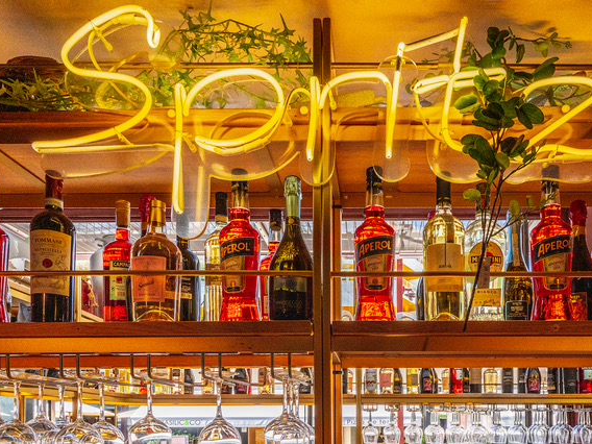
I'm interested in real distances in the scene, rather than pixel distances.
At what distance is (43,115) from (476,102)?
871 millimetres

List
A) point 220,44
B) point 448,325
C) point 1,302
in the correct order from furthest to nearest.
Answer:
point 220,44, point 1,302, point 448,325

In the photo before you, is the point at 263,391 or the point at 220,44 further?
the point at 263,391

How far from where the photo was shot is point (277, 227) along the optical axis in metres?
1.78

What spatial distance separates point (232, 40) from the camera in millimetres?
1648

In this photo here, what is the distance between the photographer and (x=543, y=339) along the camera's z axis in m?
1.26

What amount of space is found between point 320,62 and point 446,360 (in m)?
0.72

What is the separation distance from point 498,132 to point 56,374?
165cm

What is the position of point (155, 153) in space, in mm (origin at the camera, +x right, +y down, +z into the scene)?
(-296, -144, 1419)

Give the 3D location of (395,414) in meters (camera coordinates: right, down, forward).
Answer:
(0.49, 0.94, 3.27)

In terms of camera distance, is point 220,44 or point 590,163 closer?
point 590,163

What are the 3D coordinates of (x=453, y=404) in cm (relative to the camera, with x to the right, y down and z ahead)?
(57, 66, 241)

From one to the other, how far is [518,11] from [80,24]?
120cm

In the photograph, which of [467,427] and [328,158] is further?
[467,427]

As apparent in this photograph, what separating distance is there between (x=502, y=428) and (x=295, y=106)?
191 cm

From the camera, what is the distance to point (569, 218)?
1.72 m

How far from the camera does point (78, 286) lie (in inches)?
61.6

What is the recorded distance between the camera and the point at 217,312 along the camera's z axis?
1698 millimetres

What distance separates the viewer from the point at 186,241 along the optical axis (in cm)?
186

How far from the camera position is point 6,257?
1.61 metres

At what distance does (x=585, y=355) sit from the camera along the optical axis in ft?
4.91

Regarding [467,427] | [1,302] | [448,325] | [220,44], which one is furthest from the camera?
[467,427]

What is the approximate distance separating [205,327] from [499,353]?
620 millimetres
